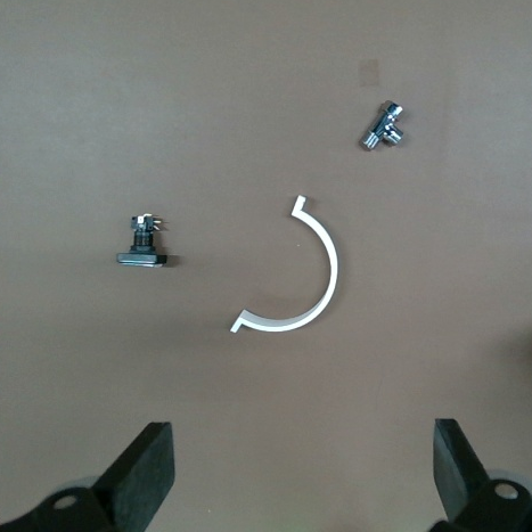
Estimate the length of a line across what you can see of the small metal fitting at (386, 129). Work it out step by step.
Physical size: about 3.7 cm
Edge pixels: (375, 122), (401, 138)
Size in pixels = sqrt((401 - 375)^2 + (138 - 122)^2) = 31 px
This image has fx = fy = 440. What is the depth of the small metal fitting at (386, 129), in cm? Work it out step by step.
Depth = focal length * physical size / size in pixels = 440 * 3.7 / 31 = 52.5 cm
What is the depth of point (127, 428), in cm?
61.5
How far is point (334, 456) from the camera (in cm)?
61.6
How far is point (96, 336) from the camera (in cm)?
59.1
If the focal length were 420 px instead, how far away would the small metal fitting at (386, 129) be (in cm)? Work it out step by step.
Depth = focal length * physical size / size in pixels = 420 * 3.7 / 31 = 50.1 cm
